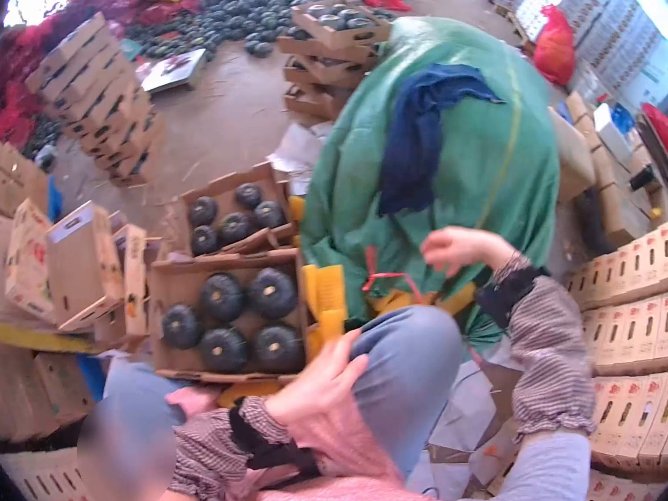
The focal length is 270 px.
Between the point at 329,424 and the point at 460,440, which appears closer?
the point at 329,424

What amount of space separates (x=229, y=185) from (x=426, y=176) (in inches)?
21.36

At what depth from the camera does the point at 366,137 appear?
22.08 inches

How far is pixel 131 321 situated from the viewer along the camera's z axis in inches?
20.63

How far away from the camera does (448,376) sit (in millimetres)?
353

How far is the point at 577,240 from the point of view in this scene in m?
0.842

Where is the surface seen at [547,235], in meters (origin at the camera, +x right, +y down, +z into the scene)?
(0.505, -0.031, 0.483)

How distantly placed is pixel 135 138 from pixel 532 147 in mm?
1297

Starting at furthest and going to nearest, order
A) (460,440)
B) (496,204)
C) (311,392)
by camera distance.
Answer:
(460,440), (496,204), (311,392)

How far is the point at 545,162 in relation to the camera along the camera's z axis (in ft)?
1.418

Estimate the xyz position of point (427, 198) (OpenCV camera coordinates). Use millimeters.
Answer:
(226, -124, 608)

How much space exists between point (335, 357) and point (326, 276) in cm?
30.1

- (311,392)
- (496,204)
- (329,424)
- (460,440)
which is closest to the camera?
(311,392)

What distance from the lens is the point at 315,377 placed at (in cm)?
28.7

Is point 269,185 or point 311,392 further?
point 269,185

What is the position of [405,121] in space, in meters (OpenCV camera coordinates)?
(0.150, -0.273, 0.503)

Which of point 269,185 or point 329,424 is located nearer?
point 329,424

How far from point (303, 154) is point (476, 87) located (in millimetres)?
609

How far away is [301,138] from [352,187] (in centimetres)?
38.9

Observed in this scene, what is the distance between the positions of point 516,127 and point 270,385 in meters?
0.694

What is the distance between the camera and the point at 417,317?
1.244 ft

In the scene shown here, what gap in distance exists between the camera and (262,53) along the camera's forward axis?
3.601 ft

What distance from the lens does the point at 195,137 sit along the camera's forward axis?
3.206 feet
